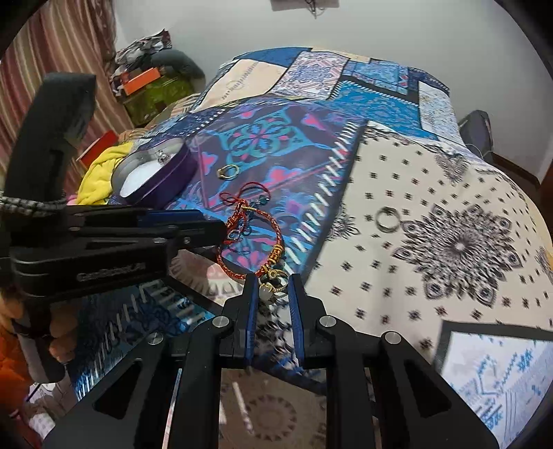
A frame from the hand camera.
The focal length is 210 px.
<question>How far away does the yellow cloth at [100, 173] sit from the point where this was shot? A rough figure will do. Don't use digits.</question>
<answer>forty-two centimetres</answer>
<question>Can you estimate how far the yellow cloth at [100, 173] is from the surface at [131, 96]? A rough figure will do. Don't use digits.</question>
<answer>one hundred twenty-seven centimetres</answer>
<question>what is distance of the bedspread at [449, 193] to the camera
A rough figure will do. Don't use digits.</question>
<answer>fifteen centimetres</answer>
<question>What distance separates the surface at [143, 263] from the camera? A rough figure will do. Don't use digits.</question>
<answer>eight centimetres</answer>
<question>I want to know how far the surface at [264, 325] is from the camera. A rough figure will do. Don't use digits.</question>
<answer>twelve centimetres</answer>
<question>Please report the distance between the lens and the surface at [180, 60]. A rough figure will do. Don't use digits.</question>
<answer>one hundred twelve centimetres</answer>
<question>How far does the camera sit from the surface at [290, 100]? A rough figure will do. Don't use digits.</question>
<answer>thirty centimetres</answer>
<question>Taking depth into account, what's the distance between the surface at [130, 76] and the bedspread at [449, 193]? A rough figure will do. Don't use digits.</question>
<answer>one hundred eighty-five centimetres</answer>
